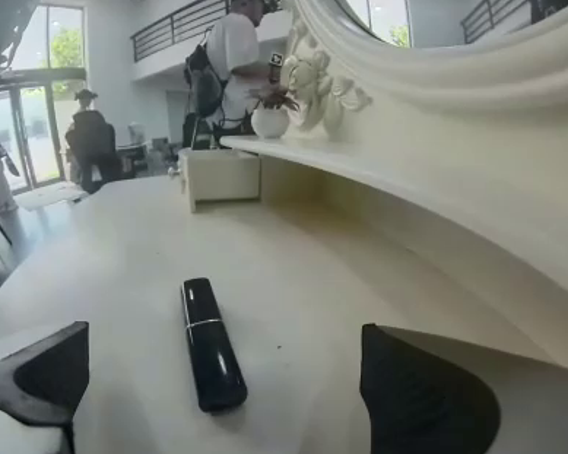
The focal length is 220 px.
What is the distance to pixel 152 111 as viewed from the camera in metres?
4.009

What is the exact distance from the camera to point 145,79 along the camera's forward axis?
11.695ft

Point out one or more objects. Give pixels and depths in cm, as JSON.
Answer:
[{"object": "lipstick tube", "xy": [212, 345], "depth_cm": 9.5}, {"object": "small cream box", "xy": [218, 175], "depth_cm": 28.7}]

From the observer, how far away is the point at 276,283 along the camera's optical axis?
6.51 inches

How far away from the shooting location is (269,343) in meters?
0.118

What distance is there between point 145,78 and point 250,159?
17.357 ft

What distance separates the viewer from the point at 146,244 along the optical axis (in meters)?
0.194

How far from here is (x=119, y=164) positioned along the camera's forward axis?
1.566 metres

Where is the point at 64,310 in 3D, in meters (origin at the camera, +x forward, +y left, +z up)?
(0.101, 0.147, -0.062)

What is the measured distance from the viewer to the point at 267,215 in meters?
0.283

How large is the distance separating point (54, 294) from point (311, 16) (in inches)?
17.92

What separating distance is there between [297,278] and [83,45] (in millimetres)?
5618

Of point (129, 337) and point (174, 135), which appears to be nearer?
point (129, 337)

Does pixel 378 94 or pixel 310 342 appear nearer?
pixel 310 342

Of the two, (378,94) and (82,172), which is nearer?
(378,94)

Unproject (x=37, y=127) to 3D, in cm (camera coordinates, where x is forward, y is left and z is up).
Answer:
(212.3, 424.3, 178.8)

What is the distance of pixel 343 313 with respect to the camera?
0.145m

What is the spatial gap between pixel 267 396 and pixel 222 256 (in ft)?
0.409
